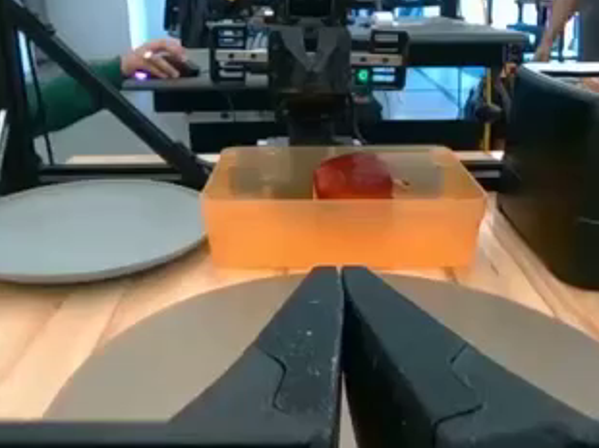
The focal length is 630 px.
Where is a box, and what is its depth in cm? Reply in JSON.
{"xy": [275, 228], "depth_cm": 56.0}
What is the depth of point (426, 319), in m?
0.082
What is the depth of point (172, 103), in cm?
121.5
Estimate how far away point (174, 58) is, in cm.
117.7
